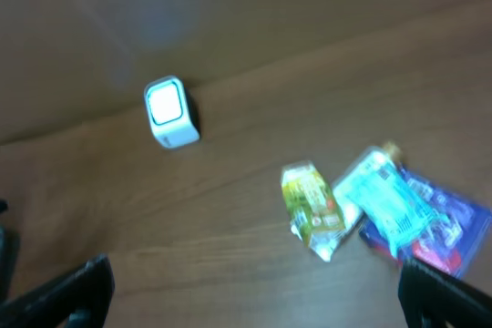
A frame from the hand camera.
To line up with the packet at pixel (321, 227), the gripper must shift right.
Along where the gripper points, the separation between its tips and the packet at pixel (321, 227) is 278mm.
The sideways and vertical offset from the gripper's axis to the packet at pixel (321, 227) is 94mm to the right and 190mm down.
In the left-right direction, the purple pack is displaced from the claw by 244mm to the right.
